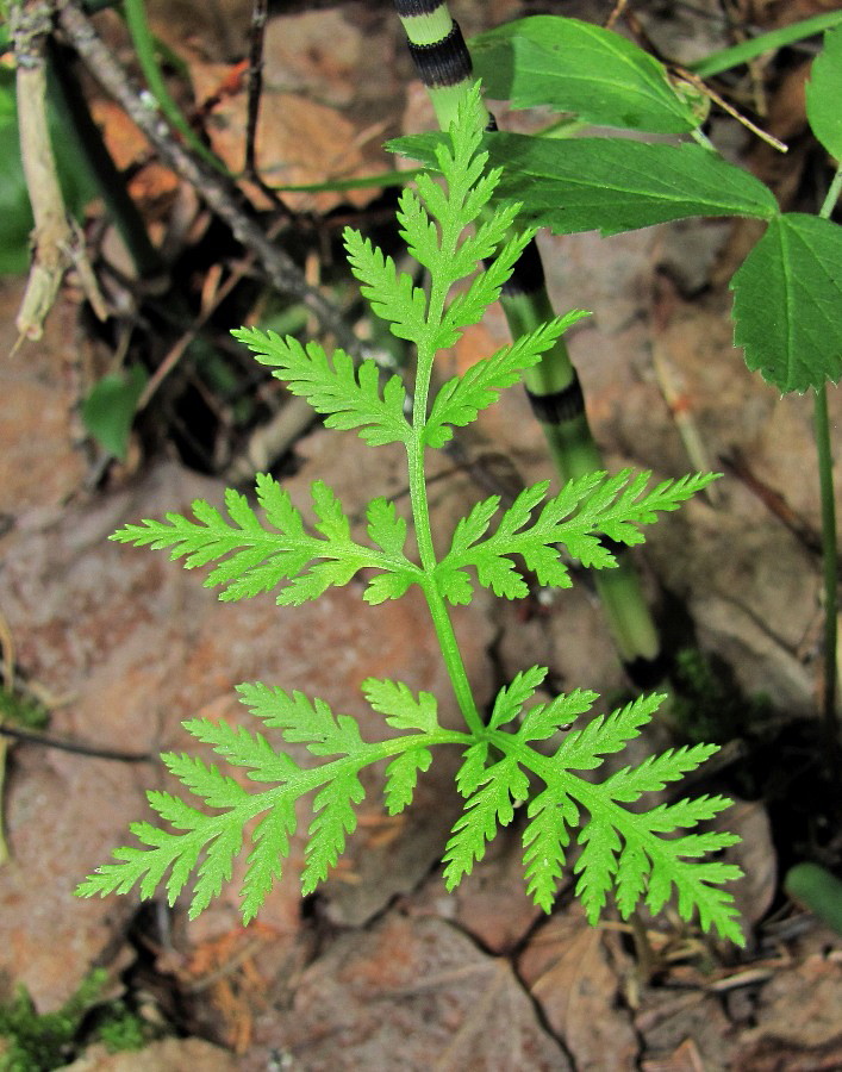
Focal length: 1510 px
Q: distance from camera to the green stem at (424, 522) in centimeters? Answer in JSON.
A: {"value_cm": 15.5}
